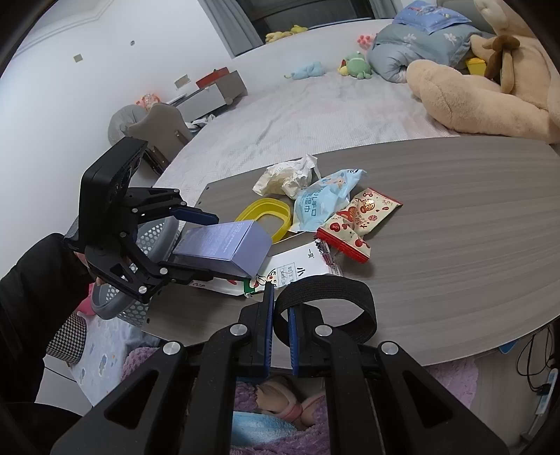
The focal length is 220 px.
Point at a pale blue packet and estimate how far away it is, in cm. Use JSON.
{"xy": [317, 201], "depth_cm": 20.4}
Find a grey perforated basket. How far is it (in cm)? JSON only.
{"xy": [107, 302], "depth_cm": 24.2}
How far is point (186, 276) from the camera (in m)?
0.183
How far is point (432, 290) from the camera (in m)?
0.146
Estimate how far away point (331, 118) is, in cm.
65.3
